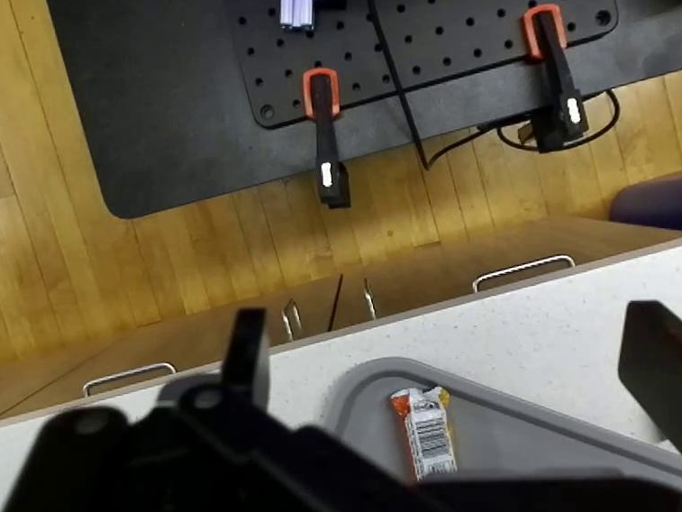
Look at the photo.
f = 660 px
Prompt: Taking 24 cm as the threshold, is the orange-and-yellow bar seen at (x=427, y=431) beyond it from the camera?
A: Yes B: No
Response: A

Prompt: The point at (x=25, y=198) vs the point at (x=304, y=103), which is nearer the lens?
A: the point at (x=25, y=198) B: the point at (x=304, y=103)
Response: B

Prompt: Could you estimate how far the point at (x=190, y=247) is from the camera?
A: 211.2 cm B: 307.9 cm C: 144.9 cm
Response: C

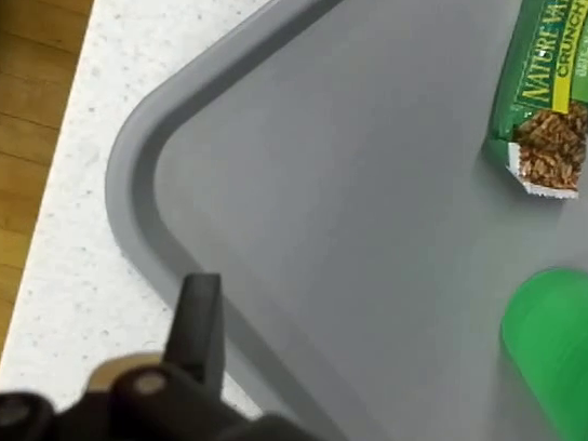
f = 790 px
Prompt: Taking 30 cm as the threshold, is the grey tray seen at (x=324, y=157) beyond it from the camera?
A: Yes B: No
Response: A

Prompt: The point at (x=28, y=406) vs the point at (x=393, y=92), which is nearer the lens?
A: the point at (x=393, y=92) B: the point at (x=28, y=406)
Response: B

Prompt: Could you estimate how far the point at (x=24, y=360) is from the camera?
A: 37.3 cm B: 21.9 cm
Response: A

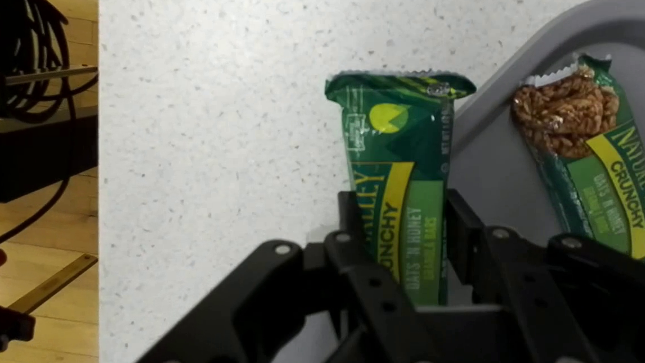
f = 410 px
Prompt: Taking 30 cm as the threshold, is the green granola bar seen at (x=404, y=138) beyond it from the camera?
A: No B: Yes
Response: A

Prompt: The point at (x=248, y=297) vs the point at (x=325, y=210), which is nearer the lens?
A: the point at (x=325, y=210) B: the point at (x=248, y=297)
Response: B

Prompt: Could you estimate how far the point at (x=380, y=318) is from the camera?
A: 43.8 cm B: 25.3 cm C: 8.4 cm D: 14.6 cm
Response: C

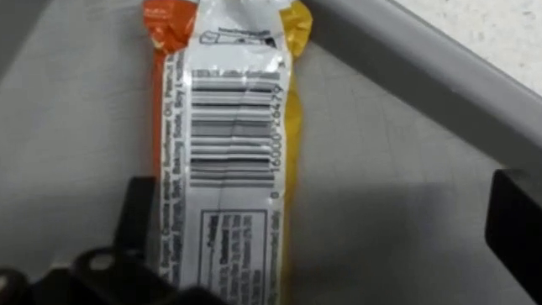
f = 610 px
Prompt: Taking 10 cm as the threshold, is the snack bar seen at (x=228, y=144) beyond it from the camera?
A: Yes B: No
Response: A

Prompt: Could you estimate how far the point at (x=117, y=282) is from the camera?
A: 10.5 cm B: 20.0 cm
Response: A

